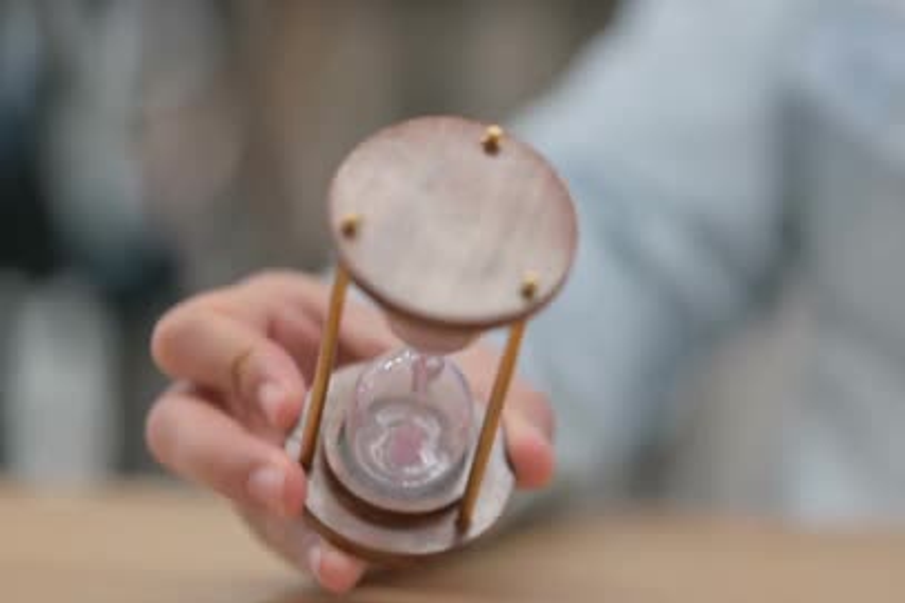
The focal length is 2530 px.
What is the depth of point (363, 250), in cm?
66.6
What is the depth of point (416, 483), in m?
0.746
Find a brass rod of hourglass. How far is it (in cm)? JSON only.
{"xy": [490, 421], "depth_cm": 74.0}
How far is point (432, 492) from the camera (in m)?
0.749
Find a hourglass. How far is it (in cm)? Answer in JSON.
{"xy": [441, 297], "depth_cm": 66.0}
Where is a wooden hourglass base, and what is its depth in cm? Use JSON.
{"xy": [392, 526], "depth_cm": 74.9}
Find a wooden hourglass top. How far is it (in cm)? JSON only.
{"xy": [452, 223], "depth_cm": 67.6}
